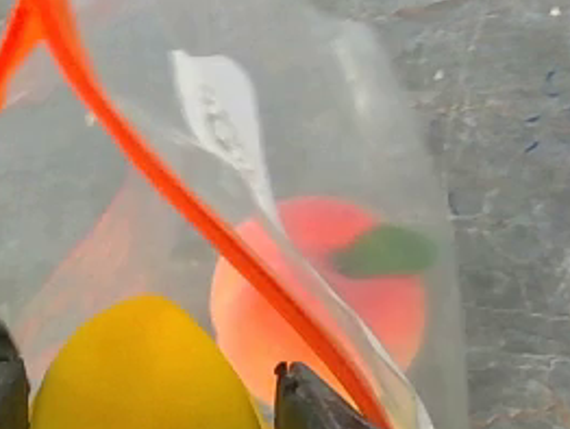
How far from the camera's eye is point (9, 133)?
54.9 cm

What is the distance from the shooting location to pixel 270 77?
0.48 meters

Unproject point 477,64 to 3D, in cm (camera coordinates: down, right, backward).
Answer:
(-7.1, 9.1, -43.2)

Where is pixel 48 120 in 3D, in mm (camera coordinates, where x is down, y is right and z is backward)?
(-60, -152, -537)

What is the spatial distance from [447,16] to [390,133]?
0.215 ft

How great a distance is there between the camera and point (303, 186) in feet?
1.47

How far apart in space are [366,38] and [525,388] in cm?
19.6

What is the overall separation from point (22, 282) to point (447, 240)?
255 millimetres

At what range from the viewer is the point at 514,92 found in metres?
0.42

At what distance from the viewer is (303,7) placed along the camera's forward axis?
48.3cm

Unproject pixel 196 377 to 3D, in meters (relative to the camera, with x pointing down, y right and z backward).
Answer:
(0.027, -0.015, -0.140)

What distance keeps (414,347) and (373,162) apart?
9.7 cm

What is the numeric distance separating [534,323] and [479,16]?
155mm

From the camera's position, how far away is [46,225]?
0.51 m

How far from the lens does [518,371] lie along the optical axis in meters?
0.38

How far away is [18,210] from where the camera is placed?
525mm

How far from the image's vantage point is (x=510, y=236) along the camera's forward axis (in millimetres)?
399
